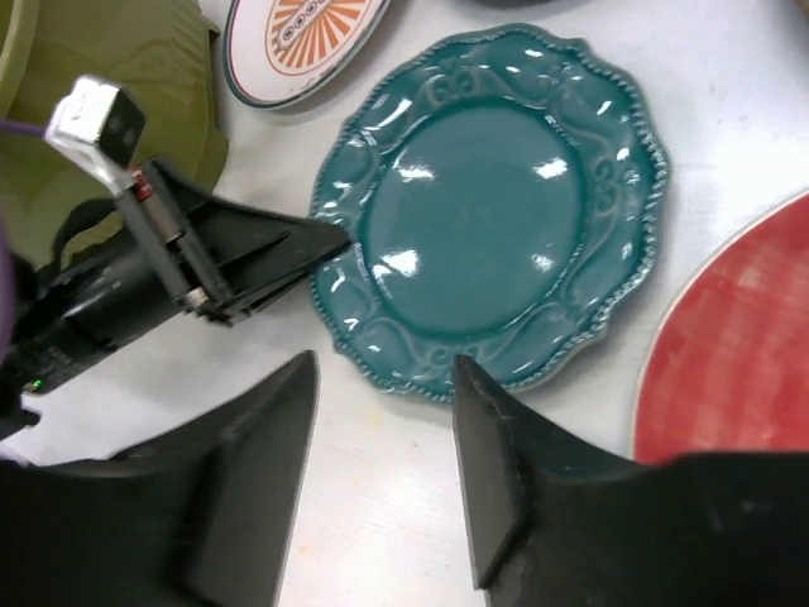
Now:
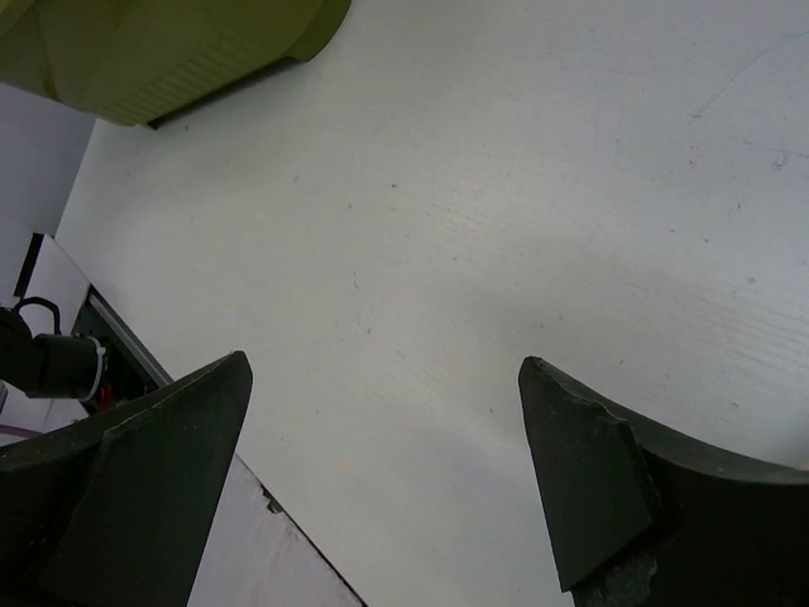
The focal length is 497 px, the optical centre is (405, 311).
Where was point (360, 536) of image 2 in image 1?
out of view
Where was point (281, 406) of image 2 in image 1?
hidden
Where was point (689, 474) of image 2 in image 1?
on the gripper
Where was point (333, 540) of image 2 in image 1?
out of view
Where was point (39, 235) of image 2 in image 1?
out of view
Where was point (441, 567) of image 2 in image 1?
out of view
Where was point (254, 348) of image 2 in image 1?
hidden
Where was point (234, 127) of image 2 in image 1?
hidden
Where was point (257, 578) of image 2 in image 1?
out of view
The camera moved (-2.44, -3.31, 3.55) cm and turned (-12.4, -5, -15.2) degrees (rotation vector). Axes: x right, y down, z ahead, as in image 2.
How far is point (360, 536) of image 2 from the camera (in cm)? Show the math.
In image 1: out of view, so can't triangulate
Depth by eye ≈ 28.7 cm
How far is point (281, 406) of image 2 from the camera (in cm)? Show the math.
In image 1: hidden, so can't triangulate
Depth by eye ≈ 34.6 cm
